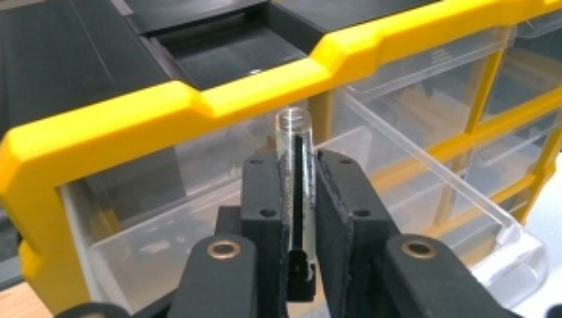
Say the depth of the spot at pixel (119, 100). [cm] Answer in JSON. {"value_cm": 14.0}
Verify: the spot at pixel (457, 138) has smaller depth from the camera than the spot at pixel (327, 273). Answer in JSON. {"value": false}
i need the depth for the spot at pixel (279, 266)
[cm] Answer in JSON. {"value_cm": 8.0}
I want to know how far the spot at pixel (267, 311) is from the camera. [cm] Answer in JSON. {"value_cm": 8.0}
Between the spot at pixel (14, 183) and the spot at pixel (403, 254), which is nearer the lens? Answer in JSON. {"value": "spot at pixel (403, 254)"}
